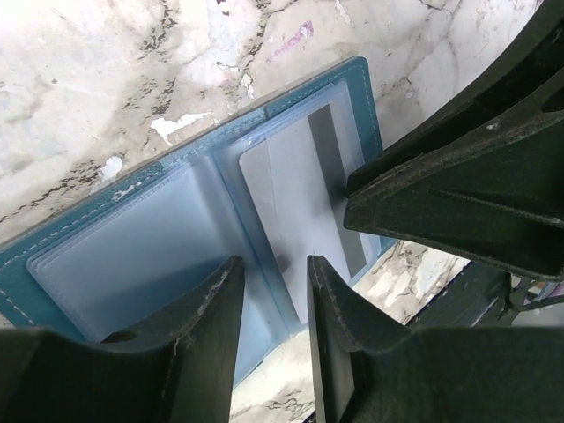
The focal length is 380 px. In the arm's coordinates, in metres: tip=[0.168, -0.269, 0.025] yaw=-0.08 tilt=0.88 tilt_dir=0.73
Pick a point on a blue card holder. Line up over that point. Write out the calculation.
Blue card holder: at (51, 279)
Going straight down, the gripper lands at: (266, 259)
Error right in the image ≈ -0.073 m
Error up in the image ≈ 0.012 m (as if seen from straight overhead; perspective puts the point's pixel below the landing spot)
Image right, in the arm's axes = (cos(yaw), sin(yaw)) = (cos(-0.08), sin(-0.08)) = (0.997, -0.080)
Image up, in the arm's axes = (-sin(yaw), cos(yaw)) = (0.080, 0.997)
Move = error right · image right + error up · image up = -0.073 · (0.997, -0.080) + 0.012 · (0.080, 0.997) = (-0.072, 0.018) m
Target = tip + move = (0.168, -0.269) + (-0.072, 0.018) = (0.096, -0.251) m
Length of the move = √((-0.072)² + 0.018²) = 0.074 m
Lined up to begin with (within 0.02 m)? 0.074 ≥ 0.02, so no
